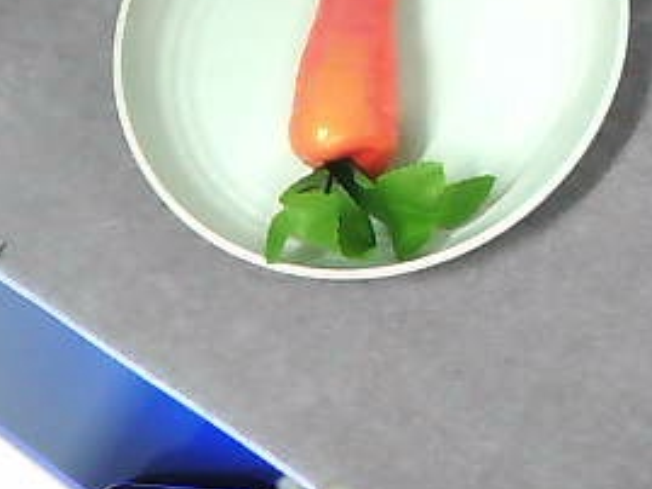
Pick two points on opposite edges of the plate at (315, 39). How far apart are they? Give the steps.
Physical size: about 19.7 cm
Edges: (115, 39), (626, 39)
Apparent size = 626 - 115 = 511 px
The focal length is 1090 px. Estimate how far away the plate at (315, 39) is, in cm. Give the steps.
Depth = focal length * physical size / apparent size = 1090 * 19.7 / 511 = 42.0 cm
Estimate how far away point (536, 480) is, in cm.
38.3
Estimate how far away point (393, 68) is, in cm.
41.3
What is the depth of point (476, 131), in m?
0.42
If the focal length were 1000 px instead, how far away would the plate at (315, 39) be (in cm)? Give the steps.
Depth = focal length * physical size / apparent size = 1000 * 19.7 / 511 = 38.6 cm
